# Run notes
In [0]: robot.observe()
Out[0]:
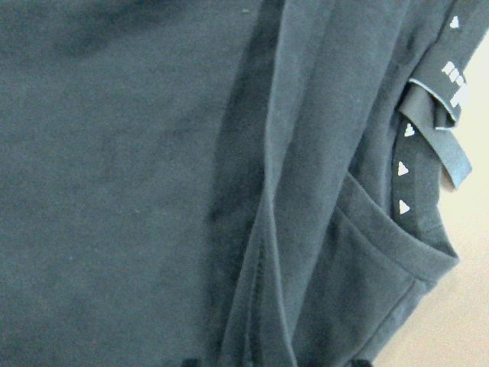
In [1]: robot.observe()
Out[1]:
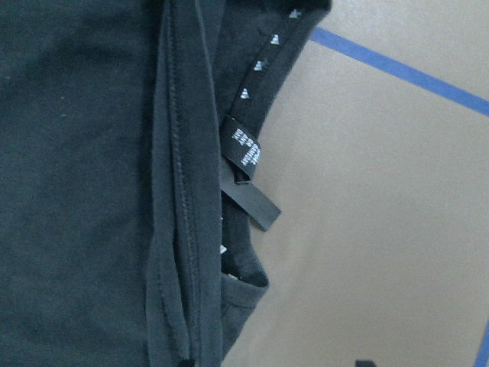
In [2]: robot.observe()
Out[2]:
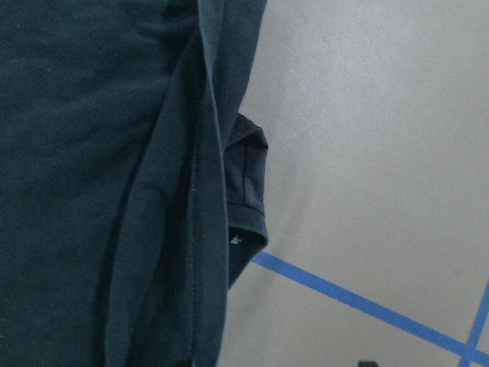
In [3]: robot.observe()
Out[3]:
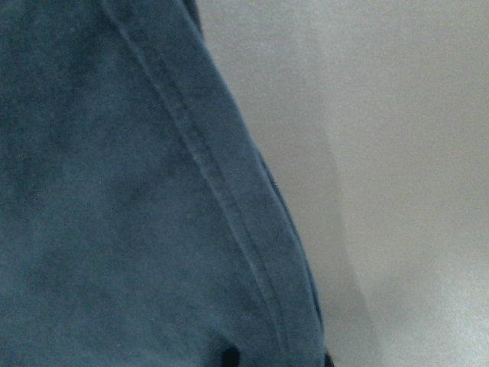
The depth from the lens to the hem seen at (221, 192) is 12.3 cm.
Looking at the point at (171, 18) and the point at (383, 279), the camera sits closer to the point at (171, 18).
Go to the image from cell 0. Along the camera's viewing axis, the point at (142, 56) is 15.2 cm out.
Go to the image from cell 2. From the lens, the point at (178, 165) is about 22.5 cm away.
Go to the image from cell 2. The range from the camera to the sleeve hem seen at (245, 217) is 22.9 cm.
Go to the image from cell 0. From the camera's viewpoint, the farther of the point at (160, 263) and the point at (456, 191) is the point at (456, 191).
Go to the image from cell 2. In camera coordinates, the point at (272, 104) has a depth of 25.5 cm.
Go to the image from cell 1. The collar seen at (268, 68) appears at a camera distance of 21.7 cm.
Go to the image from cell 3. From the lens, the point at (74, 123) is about 12.3 cm away.
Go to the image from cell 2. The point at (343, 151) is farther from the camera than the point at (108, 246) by 4.6 cm.
